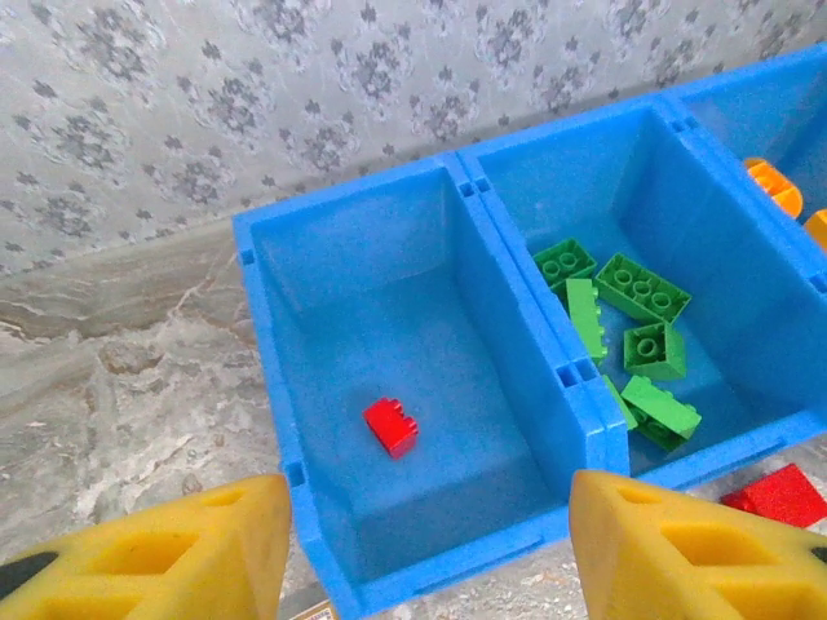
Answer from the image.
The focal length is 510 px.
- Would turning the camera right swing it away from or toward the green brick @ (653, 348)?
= toward
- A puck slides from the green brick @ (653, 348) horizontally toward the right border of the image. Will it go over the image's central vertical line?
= no
